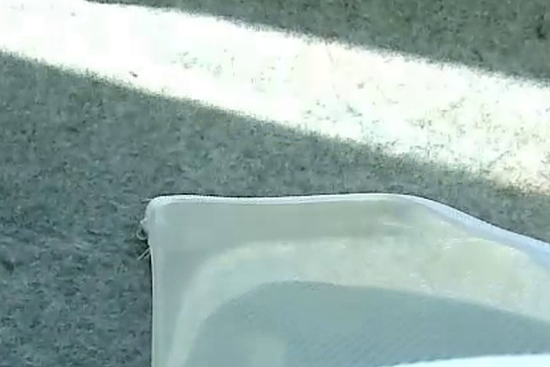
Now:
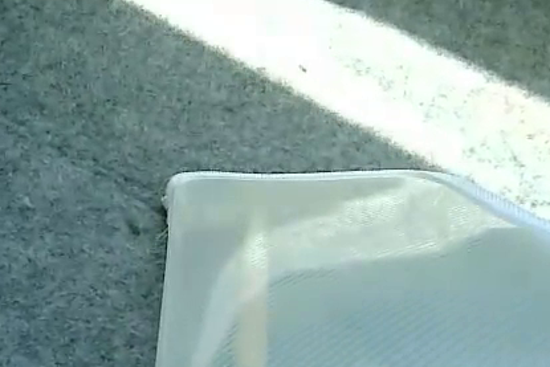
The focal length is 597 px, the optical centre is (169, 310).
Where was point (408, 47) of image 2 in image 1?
[227, 30]
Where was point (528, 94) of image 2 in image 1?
[349, 47]
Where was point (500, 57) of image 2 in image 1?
[315, 19]
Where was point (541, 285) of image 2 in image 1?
[396, 223]
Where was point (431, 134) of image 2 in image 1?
[267, 106]
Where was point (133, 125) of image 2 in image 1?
out of view
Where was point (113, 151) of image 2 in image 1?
out of view
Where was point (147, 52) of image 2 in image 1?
out of view
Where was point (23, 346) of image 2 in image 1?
out of view
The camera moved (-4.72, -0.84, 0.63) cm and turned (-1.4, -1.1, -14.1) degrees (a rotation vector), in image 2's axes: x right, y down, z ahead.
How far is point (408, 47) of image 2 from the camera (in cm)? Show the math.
In image 1: (227, 30)
Lens distortion: small
Without the rotation = (227, 30) rotated by (1.4, 1.1, 14.1) degrees = (309, 36)
Parallax in x = 309 - 408 = -99 px
Pixels from centre = 309 - 169 = 140 px
Depth = (focal length * move right - pixels from centre * move ahead) / parallax = (597 * (-4.72) - 140 * 0.63) / (-99) = (-2817.84 - 88.2) / (-99) = -2906.04 / (-99) = 29.4 cm
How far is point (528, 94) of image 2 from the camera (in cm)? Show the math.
In image 1: (349, 47)
Lens distortion: small
Without the rotation = (349, 47) rotated by (1.4, 1.1, 14.1) degrees = (425, 82)
Parallax in x = 425 - 528 = -103 px
Pixels from centre = 425 - 169 = 256 px
Depth = (focal length * move right - pixels from centre * move ahead) / parallax = (597 * (-4.72) - 256 * 0.63) / (-103) = (-2817.84 - 161.28) / (-103) = -2979.12 / (-103) = 28.9 cm
